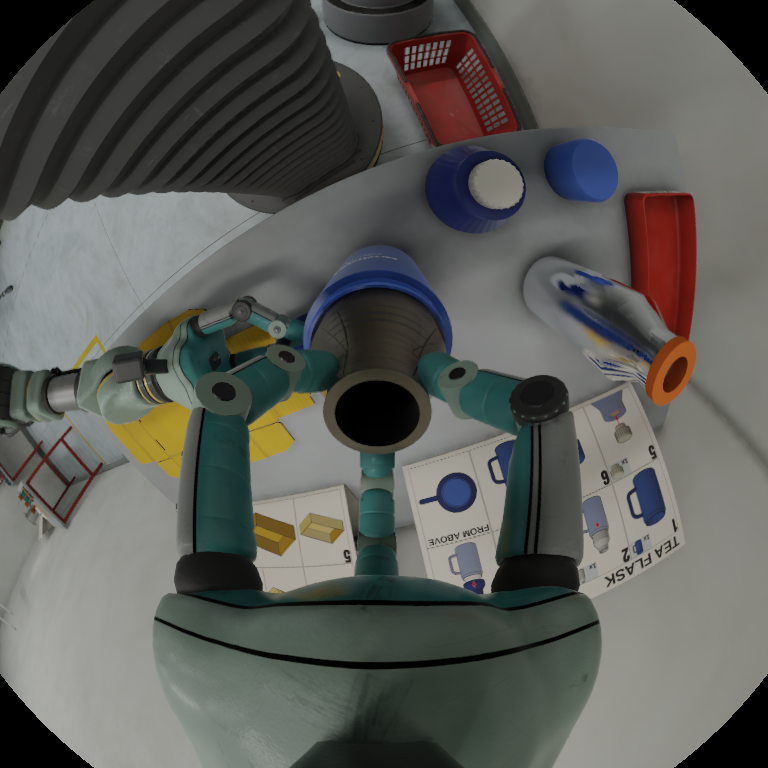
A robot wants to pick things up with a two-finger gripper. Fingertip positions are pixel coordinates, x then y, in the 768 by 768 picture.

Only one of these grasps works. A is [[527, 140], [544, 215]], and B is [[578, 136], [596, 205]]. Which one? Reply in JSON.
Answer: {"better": "B", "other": "misses"}

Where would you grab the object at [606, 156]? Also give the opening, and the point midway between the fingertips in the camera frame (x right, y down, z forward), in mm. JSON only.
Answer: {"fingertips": [[566, 133], [586, 209]], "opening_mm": 90, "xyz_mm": [207, -227, 201]}

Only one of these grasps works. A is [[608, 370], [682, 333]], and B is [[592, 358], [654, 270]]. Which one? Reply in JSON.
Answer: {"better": "A", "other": "misses"}

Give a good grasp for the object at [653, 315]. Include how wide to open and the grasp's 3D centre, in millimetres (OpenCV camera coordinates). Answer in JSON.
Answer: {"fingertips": [[619, 389], [666, 307]], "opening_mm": 73, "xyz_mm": [188, -25, 148]}

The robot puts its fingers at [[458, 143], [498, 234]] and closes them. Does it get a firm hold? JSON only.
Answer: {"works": true}

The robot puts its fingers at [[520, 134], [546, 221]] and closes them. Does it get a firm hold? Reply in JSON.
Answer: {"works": false, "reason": "misses"}

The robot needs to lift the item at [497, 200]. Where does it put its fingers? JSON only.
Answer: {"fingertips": [[463, 141], [504, 232]]}

